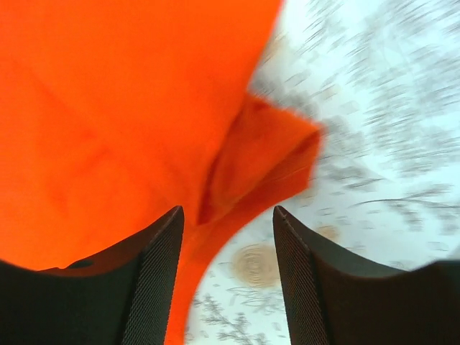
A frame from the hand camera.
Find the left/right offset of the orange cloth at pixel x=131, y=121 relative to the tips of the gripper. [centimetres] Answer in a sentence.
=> Centering the tool tip on the orange cloth at pixel x=131, y=121 calls for a sideways translation of 6.1 cm left.
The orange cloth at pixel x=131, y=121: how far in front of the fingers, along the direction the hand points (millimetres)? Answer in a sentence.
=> The remaining forward travel before the fingers are even with the orange cloth at pixel x=131, y=121 is 59 mm.
